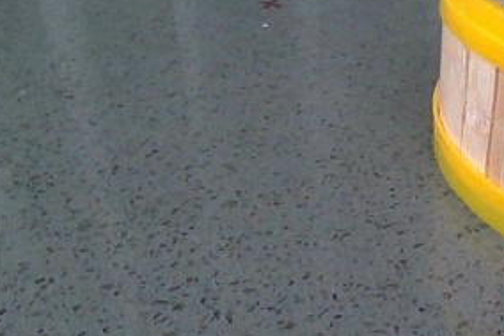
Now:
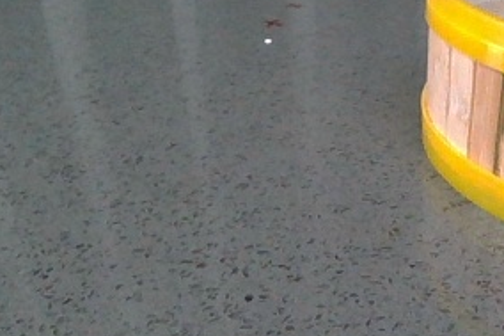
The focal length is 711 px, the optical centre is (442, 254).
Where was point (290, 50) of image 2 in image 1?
[289, 36]
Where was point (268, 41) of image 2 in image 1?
[266, 25]
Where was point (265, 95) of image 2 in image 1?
[259, 90]
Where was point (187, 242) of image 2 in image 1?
[163, 277]
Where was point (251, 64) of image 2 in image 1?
[245, 53]
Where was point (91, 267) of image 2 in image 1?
[51, 309]
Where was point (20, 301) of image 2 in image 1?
out of view
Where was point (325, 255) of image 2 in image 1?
[322, 294]
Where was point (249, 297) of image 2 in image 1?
out of view
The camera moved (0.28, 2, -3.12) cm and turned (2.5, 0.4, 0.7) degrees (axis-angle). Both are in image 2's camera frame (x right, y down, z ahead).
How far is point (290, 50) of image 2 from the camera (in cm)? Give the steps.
Match in image 1: (289, 36)
Lens distortion: small
With the camera's turn undone = (289, 36) rotated by (-2.5, -0.4, -0.7) degrees = (283, 71)
Disparity in y = 71 − 50 = 21 px
Pixels from centre = 71 − 254 = -183 px
Depth = (focal length × move down − pixels from centre × move ahead) ÷ disparity = (711 × 2 − (-183) × (-3.12)) ÷ 21 = (1422 − 570.96) ÷ 21 = 851.04 ÷ 21 = 40.5 cm
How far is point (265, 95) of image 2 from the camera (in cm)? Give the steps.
Match in image 1: (259, 90)
Lens distortion: small
With the camera's turn undone = (259, 90) rotated by (-2.5, -0.4, -0.7) degrees = (254, 124)
Disparity in y = 124 − 95 = 29 px
Pixels from centre = 124 − 254 = -130 px
Depth = (focal length × move down − pixels from centre × move ahead) ÷ disparity = (711 × 2 − (-130) × (-3.12)) ÷ 29 = (1422 − 405.6) ÷ 29 = 1016.4 ÷ 29 = 35.0 cm
